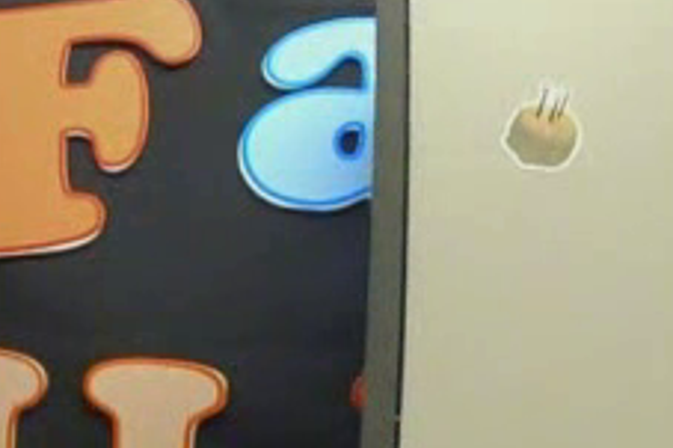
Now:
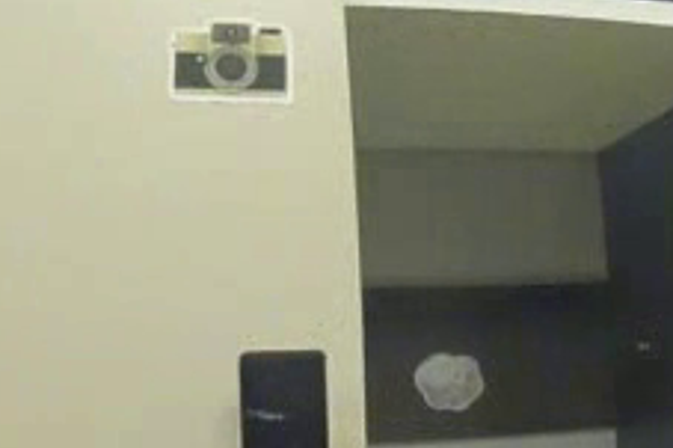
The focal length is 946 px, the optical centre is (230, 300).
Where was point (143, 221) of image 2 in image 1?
out of view
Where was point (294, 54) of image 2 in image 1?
out of view
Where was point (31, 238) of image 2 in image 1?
[670, 339]
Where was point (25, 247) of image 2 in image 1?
[665, 346]
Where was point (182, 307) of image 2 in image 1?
out of view
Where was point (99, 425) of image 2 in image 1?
out of view
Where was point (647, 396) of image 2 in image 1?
out of view
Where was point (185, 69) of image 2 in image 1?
out of view
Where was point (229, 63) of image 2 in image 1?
out of view
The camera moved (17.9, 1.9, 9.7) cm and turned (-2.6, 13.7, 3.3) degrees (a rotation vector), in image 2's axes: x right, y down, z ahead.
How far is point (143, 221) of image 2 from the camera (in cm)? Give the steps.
In image 1: out of view, so can't triangulate
Depth ≈ 35.7 cm
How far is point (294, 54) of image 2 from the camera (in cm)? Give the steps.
In image 1: out of view, so can't triangulate
Depth ≈ 36.9 cm
